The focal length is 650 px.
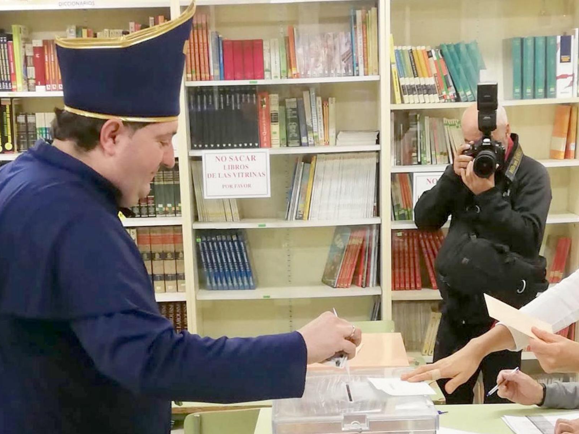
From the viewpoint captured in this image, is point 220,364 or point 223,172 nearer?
point 220,364

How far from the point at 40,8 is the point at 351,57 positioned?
1527 millimetres

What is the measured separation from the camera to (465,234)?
2.54 m

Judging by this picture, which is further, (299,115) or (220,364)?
(299,115)

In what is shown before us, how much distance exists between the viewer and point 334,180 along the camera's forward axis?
10.9 feet

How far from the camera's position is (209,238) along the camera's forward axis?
3394 mm

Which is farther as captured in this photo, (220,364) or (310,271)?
(310,271)

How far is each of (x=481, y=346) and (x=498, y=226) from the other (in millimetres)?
852

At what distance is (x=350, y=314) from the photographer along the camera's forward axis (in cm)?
358

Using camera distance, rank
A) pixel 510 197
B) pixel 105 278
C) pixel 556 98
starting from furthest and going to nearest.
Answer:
pixel 556 98, pixel 510 197, pixel 105 278

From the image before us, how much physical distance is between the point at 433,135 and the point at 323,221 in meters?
0.70

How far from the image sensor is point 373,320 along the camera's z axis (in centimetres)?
341

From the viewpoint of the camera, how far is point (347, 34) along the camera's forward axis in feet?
10.5

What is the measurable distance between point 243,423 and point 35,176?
1.35 metres

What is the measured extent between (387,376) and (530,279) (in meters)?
1.14

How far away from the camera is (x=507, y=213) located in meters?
2.44

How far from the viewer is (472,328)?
261 cm

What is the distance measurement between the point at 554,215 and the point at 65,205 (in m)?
2.87

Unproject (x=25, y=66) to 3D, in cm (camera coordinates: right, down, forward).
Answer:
(-131, -75, 329)

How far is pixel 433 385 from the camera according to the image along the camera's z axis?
2.59m

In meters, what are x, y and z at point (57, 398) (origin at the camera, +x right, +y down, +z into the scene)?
(-0.38, 0.30, 1.10)

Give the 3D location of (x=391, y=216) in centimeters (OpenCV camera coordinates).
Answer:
(51, 0, 328)

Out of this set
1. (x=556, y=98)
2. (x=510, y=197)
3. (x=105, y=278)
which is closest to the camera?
(x=105, y=278)
